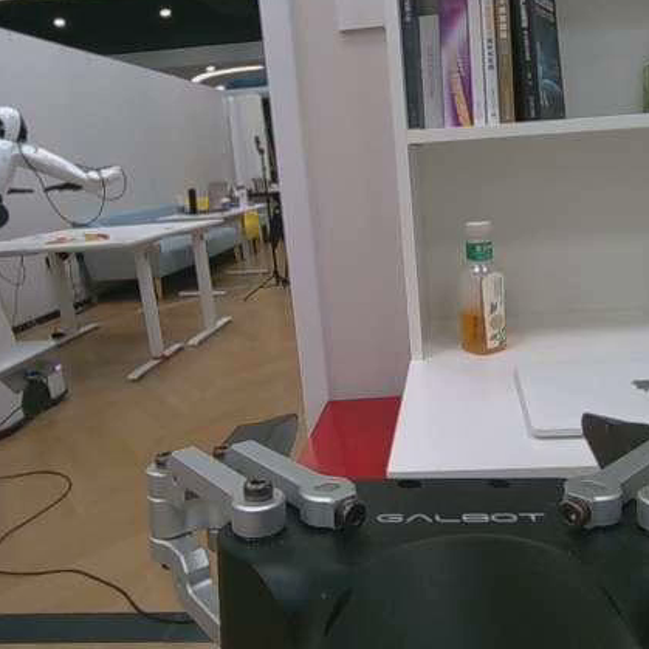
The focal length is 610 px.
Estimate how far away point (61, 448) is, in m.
2.493
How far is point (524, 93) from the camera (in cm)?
89.7
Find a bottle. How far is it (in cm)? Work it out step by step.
Location: (480, 284)
Endpoints: (478, 221), (483, 353)
Size in pixels = √((483 − 478)² + (353 − 221)²) = 132 px
Physical size ≈ 20.7 cm
Depth = focal length × physical size / size in pixels = 610 × 20.7 / 132 = 95.7 cm
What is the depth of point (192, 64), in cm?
519.3
